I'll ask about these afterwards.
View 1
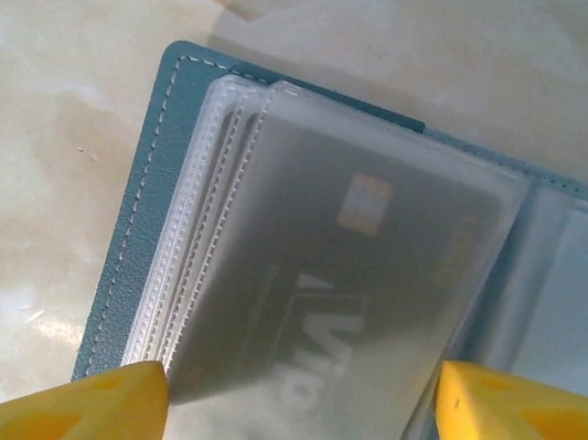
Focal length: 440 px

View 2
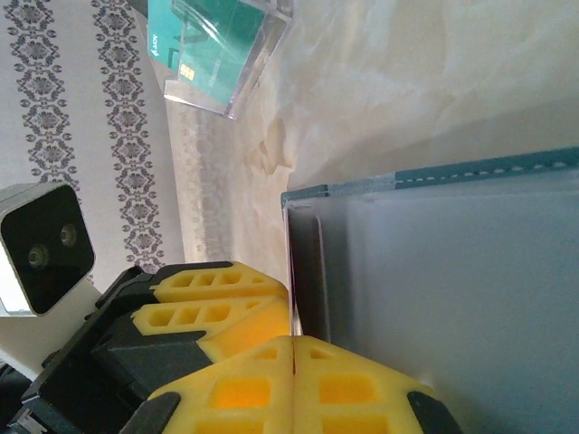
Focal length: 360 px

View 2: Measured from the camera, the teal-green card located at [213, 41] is 0.175 m away.
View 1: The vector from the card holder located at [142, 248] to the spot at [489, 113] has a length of 0.085 m.
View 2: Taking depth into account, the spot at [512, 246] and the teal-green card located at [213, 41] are 0.165 m apart.
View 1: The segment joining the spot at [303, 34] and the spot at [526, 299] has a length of 0.077 m.
